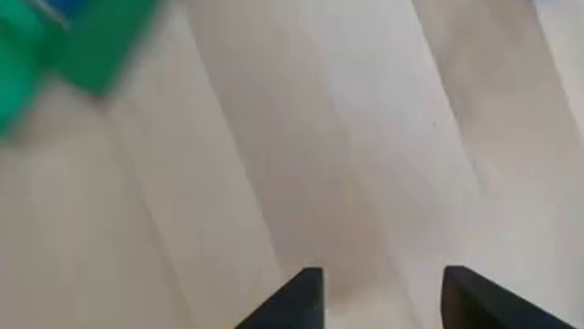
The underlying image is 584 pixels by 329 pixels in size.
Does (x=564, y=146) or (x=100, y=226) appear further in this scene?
(x=100, y=226)

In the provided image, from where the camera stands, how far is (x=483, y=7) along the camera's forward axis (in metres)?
0.231

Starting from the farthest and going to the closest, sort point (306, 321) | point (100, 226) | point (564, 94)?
point (100, 226) > point (564, 94) > point (306, 321)

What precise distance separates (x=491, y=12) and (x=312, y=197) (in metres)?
0.110

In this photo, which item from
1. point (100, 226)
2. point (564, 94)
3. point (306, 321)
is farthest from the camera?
point (100, 226)

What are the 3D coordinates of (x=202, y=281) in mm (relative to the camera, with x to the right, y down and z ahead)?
(-40, 53, 244)

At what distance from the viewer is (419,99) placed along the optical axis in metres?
0.234

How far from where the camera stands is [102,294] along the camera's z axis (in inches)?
9.80

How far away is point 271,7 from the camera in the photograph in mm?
240

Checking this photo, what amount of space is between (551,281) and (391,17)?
134 millimetres

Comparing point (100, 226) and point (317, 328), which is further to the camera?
point (100, 226)

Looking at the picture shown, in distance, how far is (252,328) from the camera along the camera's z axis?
0.077 metres

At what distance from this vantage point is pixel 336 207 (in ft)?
0.781

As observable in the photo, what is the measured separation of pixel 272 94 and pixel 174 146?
0.049m

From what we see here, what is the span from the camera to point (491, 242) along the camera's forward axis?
0.232 meters

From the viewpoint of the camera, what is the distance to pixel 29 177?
25.1 centimetres

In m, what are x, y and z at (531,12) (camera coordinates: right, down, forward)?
(0.102, -0.064, 0.229)

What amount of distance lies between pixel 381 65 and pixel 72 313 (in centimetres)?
17.8

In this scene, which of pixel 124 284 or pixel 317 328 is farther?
pixel 124 284

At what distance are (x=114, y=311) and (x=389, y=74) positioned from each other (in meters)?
0.163

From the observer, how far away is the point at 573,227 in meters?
0.228

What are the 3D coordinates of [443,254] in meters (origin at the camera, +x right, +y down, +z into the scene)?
(0.067, 0.040, 0.234)
